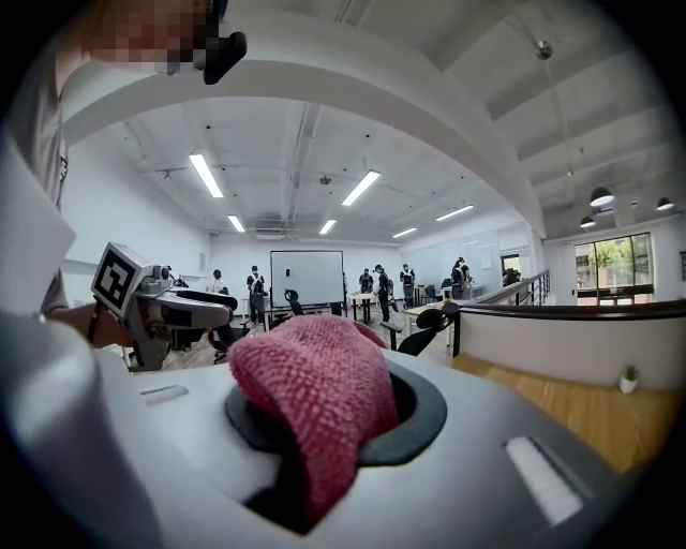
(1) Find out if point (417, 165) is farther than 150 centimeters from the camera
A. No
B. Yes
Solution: B
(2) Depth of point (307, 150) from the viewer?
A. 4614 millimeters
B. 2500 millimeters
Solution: B
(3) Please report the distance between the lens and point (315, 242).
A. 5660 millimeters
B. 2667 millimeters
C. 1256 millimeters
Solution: A
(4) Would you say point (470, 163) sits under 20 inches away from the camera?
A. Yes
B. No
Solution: B
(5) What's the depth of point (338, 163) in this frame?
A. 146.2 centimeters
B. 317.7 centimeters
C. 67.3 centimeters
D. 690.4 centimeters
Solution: B
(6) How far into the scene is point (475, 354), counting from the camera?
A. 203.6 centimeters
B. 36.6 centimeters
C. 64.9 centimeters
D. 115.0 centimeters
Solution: C
